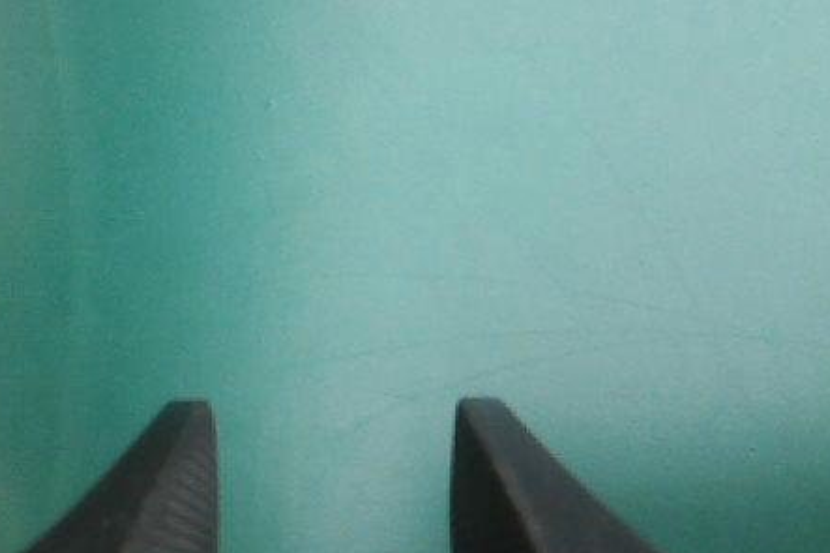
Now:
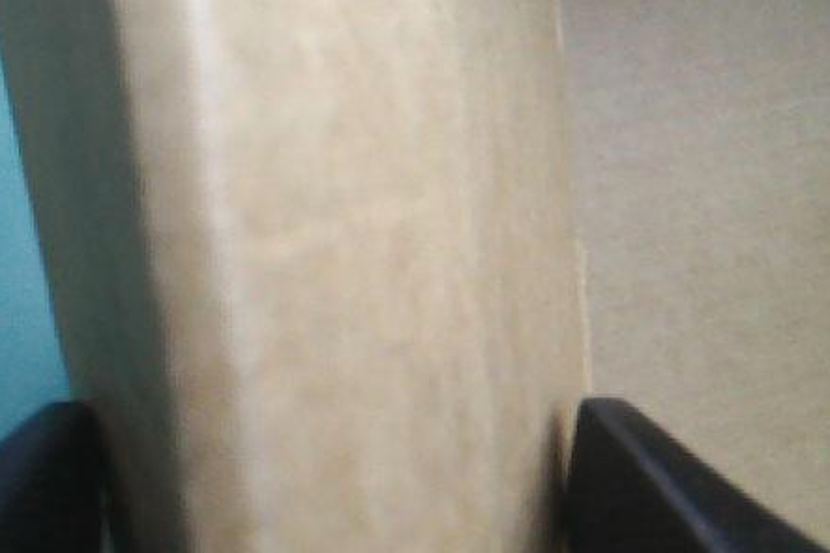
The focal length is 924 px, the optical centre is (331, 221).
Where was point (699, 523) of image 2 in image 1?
on the gripper
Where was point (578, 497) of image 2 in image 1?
on the gripper
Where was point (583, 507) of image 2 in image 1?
on the gripper
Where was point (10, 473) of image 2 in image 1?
on the gripper
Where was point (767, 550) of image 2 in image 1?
on the gripper
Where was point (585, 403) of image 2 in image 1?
on the gripper
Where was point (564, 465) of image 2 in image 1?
on the gripper
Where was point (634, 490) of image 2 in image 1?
on the gripper
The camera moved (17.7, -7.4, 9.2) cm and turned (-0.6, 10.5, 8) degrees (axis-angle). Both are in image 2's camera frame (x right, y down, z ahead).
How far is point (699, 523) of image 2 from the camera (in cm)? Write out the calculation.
Match in image 1: it moves with the camera, so can't triangulate
Depth by eye ≈ 8.6 cm
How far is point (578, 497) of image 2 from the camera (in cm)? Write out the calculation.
Match in image 1: it moves with the camera, so can't triangulate
Depth by eye ≈ 11.4 cm
